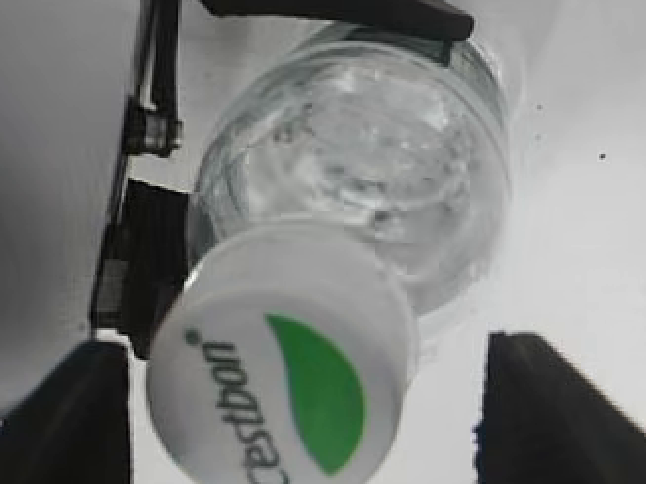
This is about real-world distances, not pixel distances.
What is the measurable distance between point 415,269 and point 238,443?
71 millimetres

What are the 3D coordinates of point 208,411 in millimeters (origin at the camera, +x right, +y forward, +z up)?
(-13, 115, -20)

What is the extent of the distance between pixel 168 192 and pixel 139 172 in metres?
0.054

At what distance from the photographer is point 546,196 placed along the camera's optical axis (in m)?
0.278

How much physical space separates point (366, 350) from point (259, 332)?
1.2 centimetres

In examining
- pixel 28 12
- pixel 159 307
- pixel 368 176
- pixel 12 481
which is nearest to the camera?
pixel 12 481

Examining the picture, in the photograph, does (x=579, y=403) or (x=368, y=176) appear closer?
(x=579, y=403)

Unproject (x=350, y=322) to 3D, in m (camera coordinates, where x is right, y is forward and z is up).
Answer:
(0.003, 0.110, -0.009)

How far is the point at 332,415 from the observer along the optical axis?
4.42 inches

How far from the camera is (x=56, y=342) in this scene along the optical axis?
0.130 meters

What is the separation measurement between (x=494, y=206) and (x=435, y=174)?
0.065 ft

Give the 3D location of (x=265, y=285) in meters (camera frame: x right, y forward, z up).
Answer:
(-0.007, 0.111, -0.005)

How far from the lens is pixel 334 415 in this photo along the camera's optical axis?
11.2 centimetres

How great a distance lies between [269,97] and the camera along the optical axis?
173 millimetres

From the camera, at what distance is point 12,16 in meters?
0.107

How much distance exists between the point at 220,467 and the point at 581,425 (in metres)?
0.045

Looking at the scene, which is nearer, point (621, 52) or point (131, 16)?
point (131, 16)

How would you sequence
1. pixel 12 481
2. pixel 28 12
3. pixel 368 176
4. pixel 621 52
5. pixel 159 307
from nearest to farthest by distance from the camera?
pixel 12 481 < pixel 28 12 < pixel 368 176 < pixel 159 307 < pixel 621 52

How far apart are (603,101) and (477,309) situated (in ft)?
0.236

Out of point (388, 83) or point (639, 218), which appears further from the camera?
point (639, 218)

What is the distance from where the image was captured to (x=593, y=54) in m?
0.261

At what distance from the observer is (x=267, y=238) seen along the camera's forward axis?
121 millimetres

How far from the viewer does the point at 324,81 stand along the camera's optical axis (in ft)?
0.575
